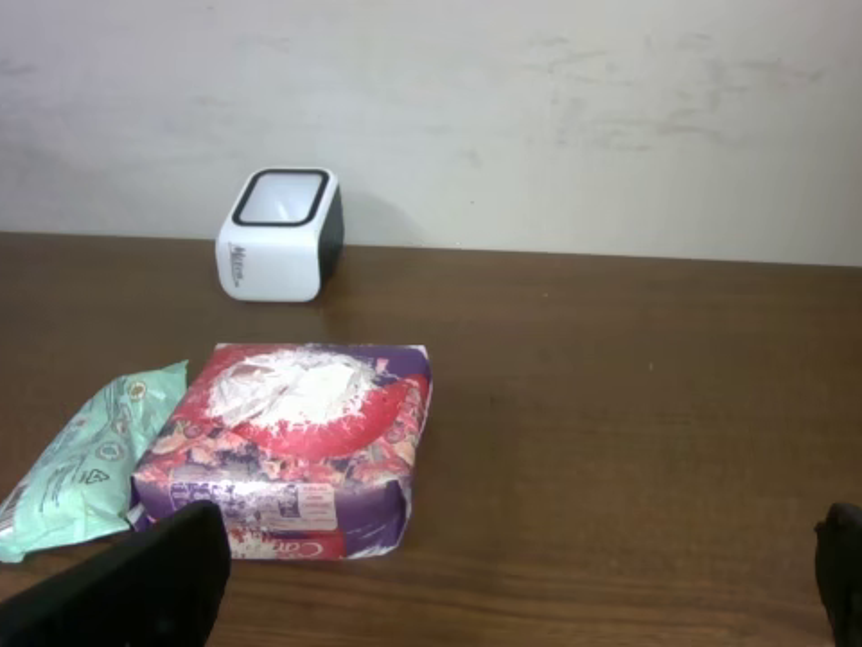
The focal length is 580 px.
fingertip-to-green packet at <65, 504> distance (cm) = 28
